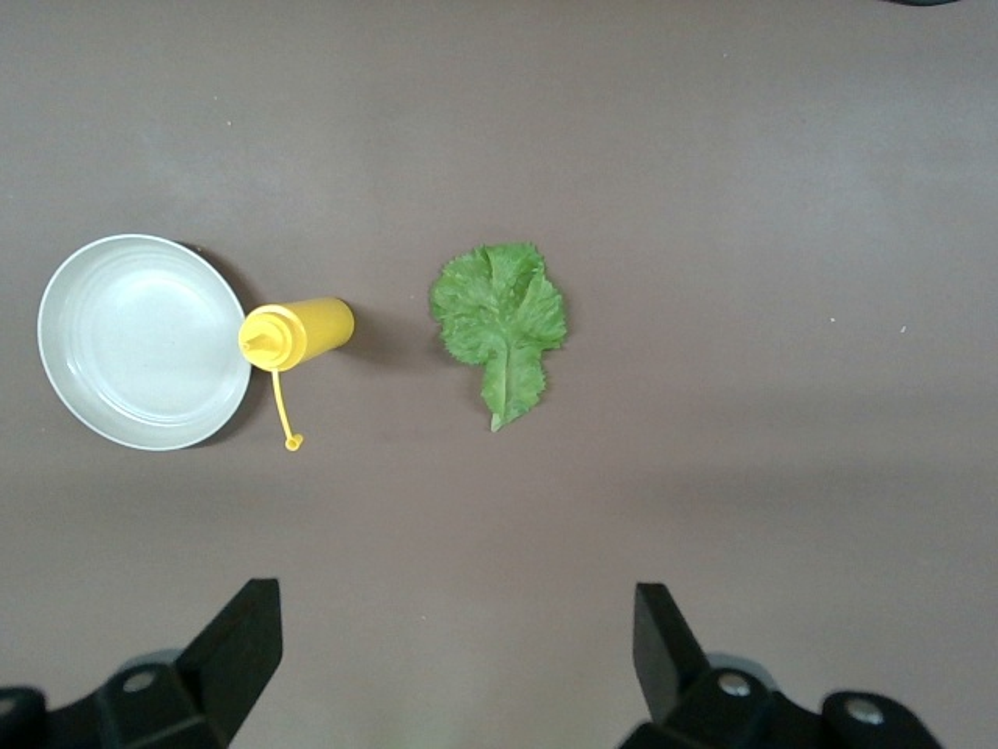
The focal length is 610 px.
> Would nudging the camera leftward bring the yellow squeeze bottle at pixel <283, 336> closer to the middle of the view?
Yes
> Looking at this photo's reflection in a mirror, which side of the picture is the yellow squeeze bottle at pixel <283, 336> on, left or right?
Right
